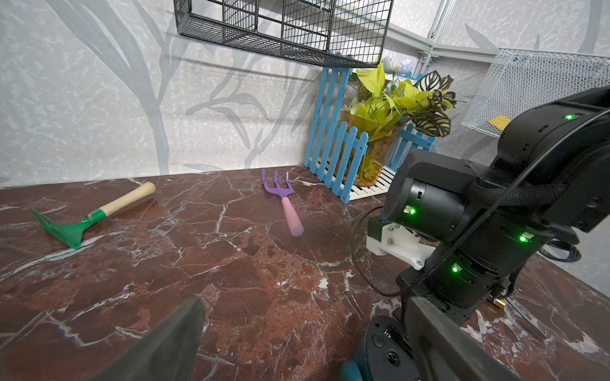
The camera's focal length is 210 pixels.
Looking at this frame, how far are the fingertips from the pink handle?
Answer: about 0.305 meters
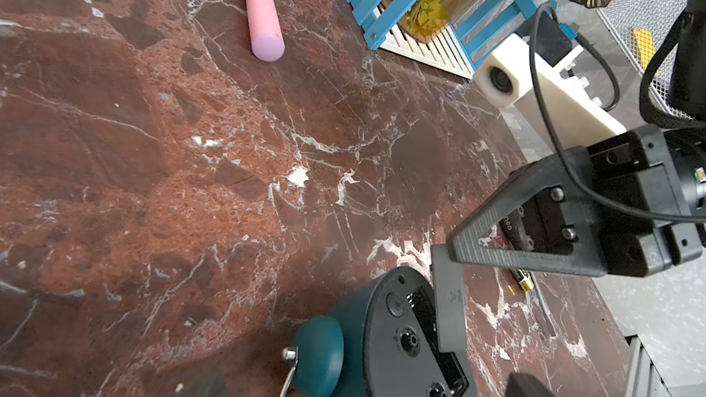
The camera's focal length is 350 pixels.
Looking at this frame, how far are the fingertips from the pink handle?
Answer: about 0.261 meters
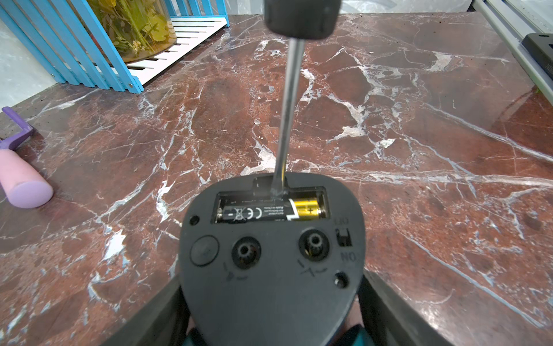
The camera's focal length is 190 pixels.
Looking at this frame, how far are the fingertips from the battery?
Answer: about 0.038 meters
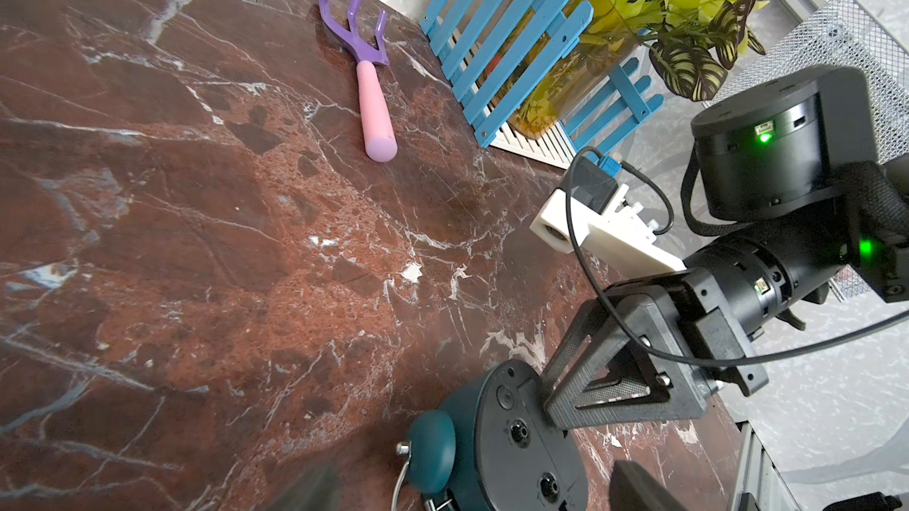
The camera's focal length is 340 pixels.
Looking at this frame, how far are the fingertips from the pink handle?
Answer: about 0.267 meters
